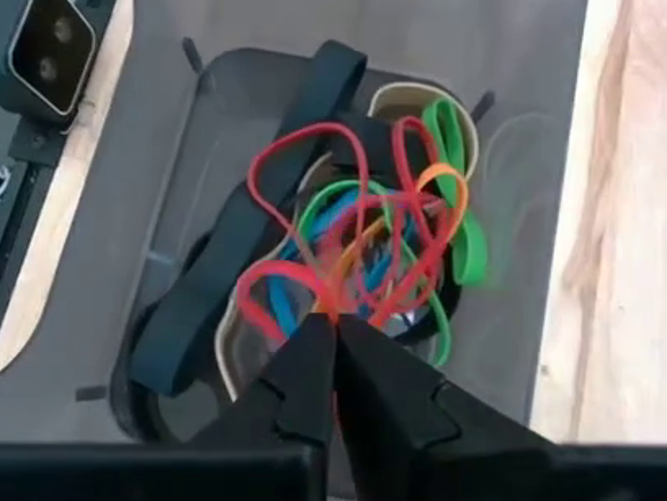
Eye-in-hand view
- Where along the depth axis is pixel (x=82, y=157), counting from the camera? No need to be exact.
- I'd estimate 9 inches.
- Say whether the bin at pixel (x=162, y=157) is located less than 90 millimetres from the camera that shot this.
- No
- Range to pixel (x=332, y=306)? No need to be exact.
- Close to 7 inches.
